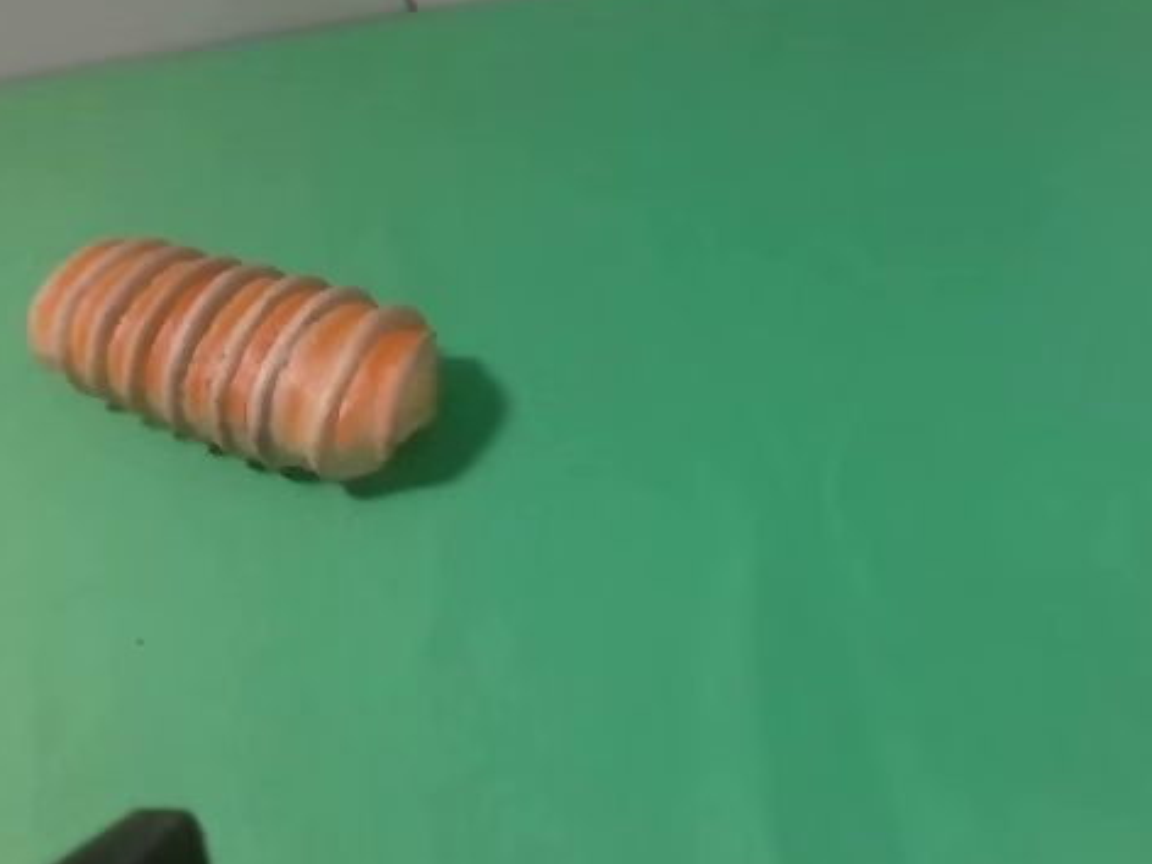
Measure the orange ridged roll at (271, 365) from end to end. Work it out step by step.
Real size ≈ 13.9 cm
Edges: (36, 295), (434, 415)
Size in pixels = √((434 − 36)² + (415 − 295)²) = 416 px
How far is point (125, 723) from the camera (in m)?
0.42
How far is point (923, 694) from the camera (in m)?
0.39
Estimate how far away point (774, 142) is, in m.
0.55
